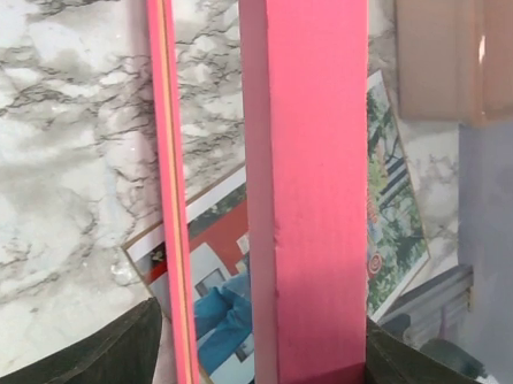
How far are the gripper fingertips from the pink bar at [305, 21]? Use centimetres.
9.2 centimeters

